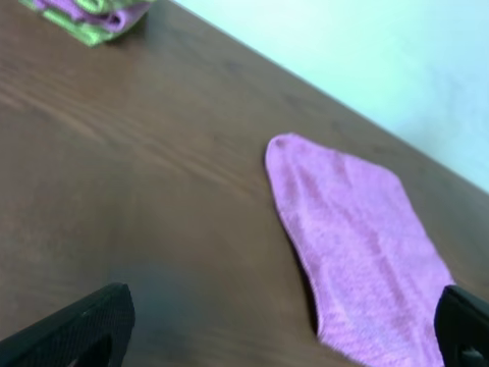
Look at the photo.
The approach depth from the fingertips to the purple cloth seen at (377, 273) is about 0.23 metres.
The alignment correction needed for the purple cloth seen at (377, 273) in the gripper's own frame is 0.11 metres right and 0.19 metres down.
